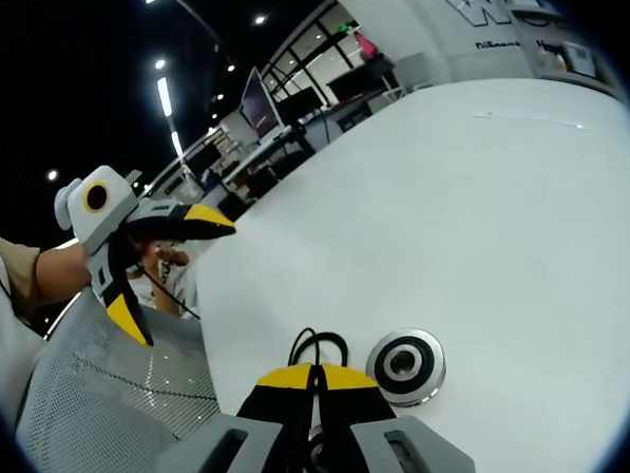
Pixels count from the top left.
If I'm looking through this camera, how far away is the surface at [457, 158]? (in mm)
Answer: About 226 mm
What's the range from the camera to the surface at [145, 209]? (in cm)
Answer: About 17.3 cm
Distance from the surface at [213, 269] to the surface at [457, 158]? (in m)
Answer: About 0.434 m
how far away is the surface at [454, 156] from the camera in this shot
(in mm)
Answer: About 232 mm
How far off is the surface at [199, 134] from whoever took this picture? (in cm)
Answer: About 360.2 cm
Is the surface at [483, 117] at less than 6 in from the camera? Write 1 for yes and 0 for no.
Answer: 0
